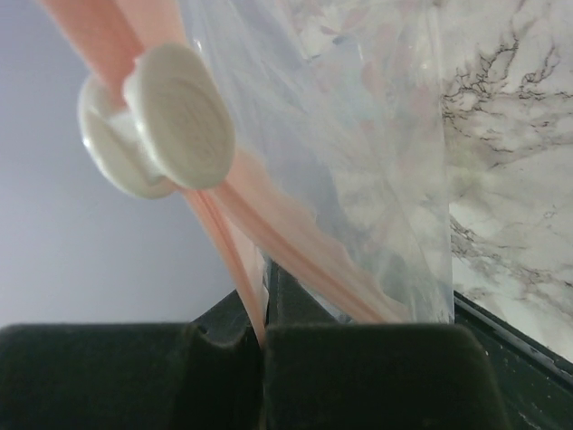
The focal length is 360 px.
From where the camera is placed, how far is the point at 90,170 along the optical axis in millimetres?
581

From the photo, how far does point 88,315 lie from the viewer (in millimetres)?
633

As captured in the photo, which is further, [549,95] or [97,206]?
[97,206]

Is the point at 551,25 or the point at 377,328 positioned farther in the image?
the point at 551,25

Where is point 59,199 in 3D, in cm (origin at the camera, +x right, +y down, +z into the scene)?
(-37.2, -2.5, 57.9)

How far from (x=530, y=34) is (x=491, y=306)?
226mm

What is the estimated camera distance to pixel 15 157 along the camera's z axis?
21.67 inches

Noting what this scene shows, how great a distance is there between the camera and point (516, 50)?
0.214 metres

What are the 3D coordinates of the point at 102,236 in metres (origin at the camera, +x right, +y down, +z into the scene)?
(-0.315, 0.037, 0.608)

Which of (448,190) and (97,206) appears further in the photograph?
(97,206)

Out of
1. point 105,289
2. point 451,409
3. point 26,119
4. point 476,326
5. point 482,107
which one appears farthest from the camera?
point 105,289

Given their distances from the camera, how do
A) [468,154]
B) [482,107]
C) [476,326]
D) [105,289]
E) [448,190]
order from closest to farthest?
1. [482,107]
2. [468,154]
3. [448,190]
4. [476,326]
5. [105,289]

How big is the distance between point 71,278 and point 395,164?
57.2cm

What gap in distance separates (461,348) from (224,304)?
0.228 ft

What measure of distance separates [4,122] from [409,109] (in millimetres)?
585

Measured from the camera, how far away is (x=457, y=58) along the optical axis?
0.851ft

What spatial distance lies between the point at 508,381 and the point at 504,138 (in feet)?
0.771

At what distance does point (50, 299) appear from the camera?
2.005 ft

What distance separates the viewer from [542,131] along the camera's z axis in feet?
0.703

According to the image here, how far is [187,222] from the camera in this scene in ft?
2.091

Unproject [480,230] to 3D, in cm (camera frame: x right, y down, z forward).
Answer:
(16.5, 1.3, 29.9)

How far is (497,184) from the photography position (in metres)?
0.264

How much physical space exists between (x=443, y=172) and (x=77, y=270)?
1.961 feet
